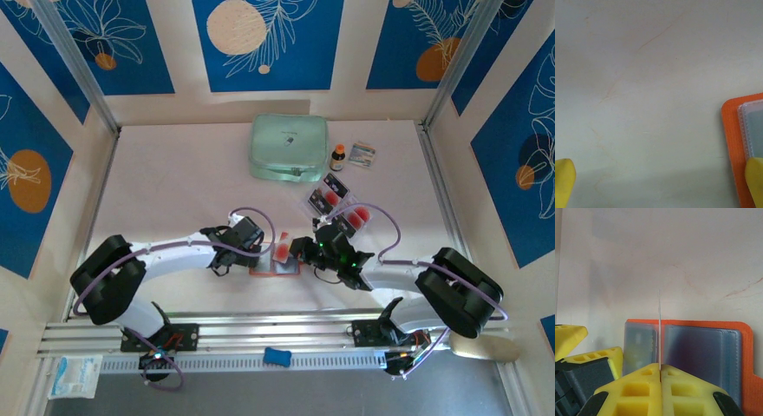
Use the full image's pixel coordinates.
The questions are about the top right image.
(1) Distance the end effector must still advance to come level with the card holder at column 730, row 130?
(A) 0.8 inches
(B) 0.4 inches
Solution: (A)
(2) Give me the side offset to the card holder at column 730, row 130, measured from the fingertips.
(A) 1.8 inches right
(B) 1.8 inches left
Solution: (A)
